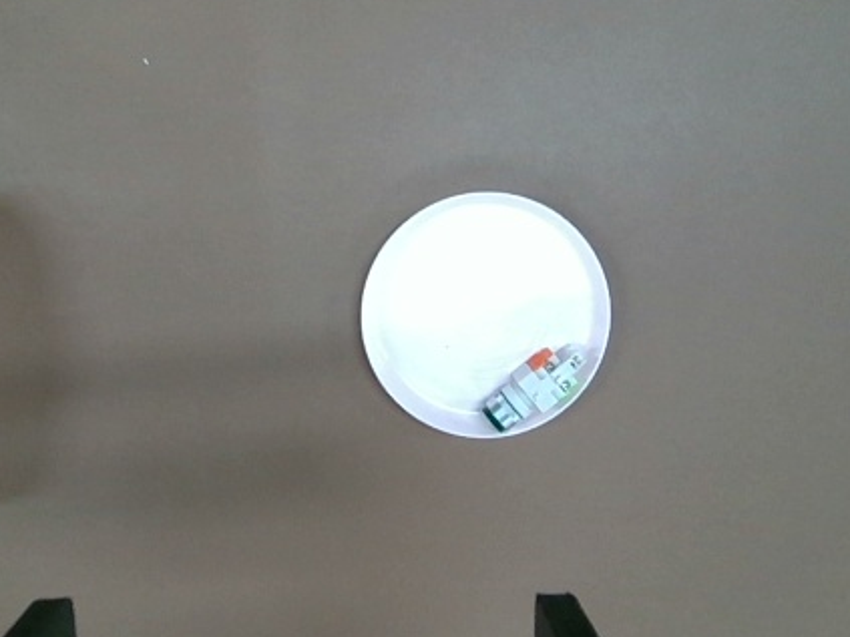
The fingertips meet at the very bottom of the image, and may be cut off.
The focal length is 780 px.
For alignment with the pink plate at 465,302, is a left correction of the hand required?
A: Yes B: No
B

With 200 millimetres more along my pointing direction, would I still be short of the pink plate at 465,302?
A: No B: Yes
B

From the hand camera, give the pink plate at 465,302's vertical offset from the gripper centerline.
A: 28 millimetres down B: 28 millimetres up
B

